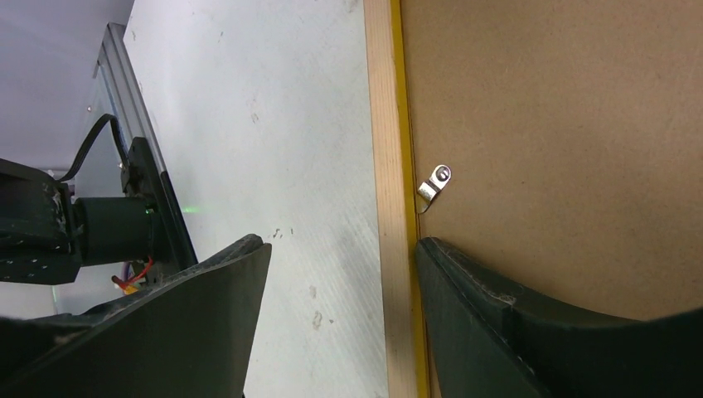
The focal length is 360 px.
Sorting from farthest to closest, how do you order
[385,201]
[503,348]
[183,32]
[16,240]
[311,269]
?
[183,32], [16,240], [311,269], [385,201], [503,348]

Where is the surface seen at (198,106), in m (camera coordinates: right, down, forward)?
(-0.130, -0.080, 0.311)

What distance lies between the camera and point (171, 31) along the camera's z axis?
1.146ft

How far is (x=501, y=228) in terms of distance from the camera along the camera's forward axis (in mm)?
132

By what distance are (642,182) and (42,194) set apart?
37.0 cm

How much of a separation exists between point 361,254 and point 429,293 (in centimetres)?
6.1

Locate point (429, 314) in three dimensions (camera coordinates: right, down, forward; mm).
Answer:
(30, 44, 135)

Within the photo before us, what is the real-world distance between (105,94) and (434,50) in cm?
49.2

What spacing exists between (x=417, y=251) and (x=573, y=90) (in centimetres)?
8.0

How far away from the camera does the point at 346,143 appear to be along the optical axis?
19.7 cm

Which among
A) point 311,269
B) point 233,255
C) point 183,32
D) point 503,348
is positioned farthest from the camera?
point 183,32

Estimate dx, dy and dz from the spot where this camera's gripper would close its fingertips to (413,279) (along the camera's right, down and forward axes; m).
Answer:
(0.030, 0.016, 0.000)

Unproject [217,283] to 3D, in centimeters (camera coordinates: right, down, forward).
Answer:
(-3.5, 2.2, 9.5)

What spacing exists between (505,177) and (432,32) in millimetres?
69

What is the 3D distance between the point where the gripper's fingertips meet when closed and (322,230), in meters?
0.062

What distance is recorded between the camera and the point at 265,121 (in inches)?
9.67

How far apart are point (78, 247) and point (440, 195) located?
0.989 ft

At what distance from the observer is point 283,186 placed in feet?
0.768

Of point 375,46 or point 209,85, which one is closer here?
point 375,46

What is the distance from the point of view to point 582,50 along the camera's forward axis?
0.115 meters

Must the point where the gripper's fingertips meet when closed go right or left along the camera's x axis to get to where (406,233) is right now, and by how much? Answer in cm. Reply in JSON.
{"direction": "right", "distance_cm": 2.7}

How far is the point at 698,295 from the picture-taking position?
98 millimetres

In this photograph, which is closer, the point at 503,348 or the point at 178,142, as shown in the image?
the point at 503,348

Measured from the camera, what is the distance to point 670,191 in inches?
3.97

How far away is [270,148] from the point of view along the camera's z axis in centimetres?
24.2

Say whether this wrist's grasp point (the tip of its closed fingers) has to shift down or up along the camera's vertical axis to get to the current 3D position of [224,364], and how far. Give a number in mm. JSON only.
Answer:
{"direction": "down", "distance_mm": 29}

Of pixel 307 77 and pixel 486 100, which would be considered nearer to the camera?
pixel 486 100
